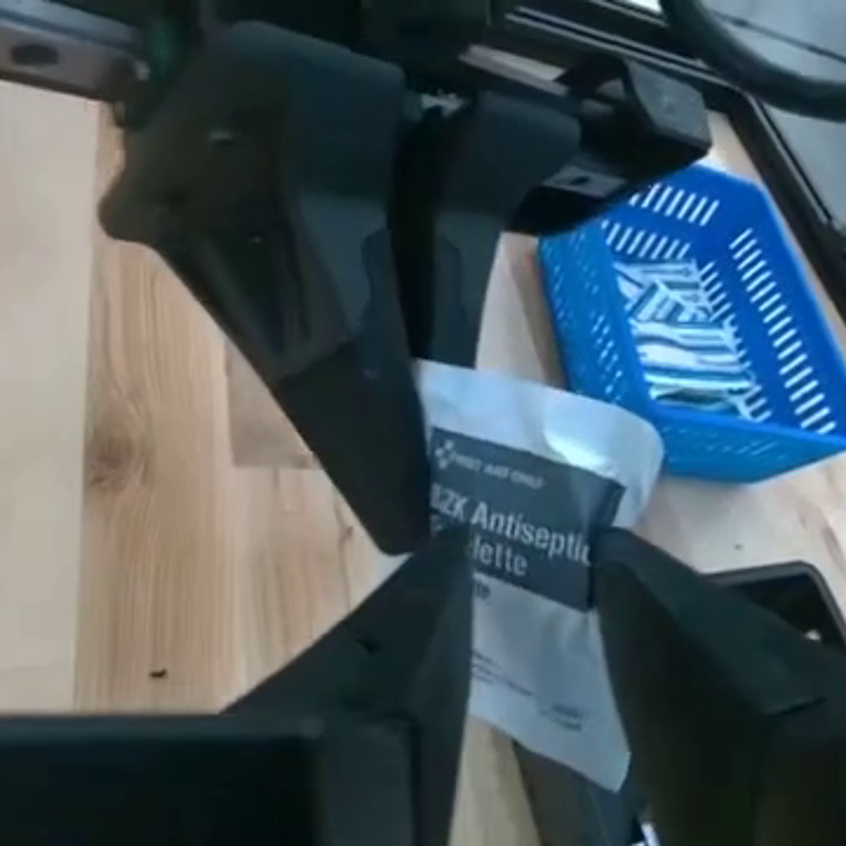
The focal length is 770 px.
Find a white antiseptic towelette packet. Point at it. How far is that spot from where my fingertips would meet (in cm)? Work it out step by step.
Where the fingertips would meet: pixel (537, 552), depth ≈ 10.9 cm
White antiseptic towelette packet: pixel (520, 553), depth ≈ 11.4 cm
Ahead = object depth − fingertip depth = 11.4 − 10.9 = 0.5 cm
Right of the fingertips ≈ -0.2 cm
Down from the fingertips ≈ 0.1 cm
Total distance = √(ahead² + right² + down²) = √(0.5² + (-0.2)² + 0.1²) = 0.5 cm
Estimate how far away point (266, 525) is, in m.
0.238
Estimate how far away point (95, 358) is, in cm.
24.4
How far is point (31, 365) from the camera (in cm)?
23.4
